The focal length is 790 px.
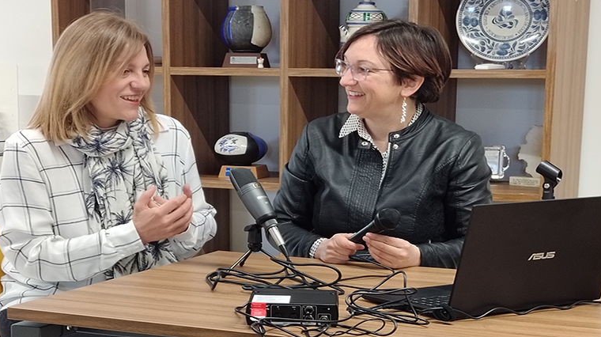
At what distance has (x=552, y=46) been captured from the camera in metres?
2.53

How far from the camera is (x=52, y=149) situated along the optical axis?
2040 millimetres

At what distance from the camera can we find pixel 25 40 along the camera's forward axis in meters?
3.55

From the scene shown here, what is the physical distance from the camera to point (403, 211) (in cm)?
220

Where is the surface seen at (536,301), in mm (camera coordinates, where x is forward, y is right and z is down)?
(1526, 454, 255)

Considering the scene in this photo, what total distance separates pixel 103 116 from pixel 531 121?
5.36 feet

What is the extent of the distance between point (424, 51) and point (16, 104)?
1.96m

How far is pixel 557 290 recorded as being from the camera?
1.55 m

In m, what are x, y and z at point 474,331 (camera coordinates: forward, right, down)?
(1.38, 0.30, 0.28)

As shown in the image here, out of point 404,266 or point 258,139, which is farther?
point 258,139

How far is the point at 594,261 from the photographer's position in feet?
5.14

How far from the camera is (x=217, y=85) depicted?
3.30 metres

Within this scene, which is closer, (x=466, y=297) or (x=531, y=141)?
(x=466, y=297)

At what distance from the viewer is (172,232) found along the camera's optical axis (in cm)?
200

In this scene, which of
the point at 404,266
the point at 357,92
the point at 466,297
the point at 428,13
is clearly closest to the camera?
the point at 466,297

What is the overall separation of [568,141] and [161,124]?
1.42 m

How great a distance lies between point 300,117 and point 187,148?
0.74 metres

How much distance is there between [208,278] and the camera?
1752mm

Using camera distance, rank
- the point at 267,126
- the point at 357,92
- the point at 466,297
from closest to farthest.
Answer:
1. the point at 466,297
2. the point at 357,92
3. the point at 267,126

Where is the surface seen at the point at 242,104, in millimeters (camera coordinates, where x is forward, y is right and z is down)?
(3365, -249, -272)

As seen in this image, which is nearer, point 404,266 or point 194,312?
point 194,312

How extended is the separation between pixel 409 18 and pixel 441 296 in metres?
1.33

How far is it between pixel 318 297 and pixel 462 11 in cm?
169
